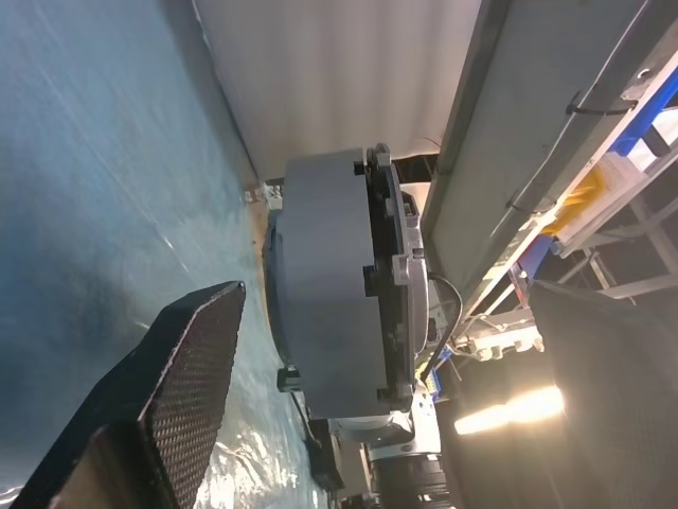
Pixel column 504, row 266 has a depth from the camera of 838mm.
The distance from the camera to the housing at column 323, row 285 is 102mm.
Comparing how far pixel column 382, row 80 and pixel column 78, row 361 are from the camera, the nearer is pixel column 78, row 361.
Pixel column 244, row 372 is farther from the camera than pixel column 636, row 331 by 322mm.
Along the optical axis, pixel column 95, row 82 is offset behind pixel column 287, row 346 by 103mm.
The housing at column 323, row 285 and pixel column 636, row 331 are 64mm apart.
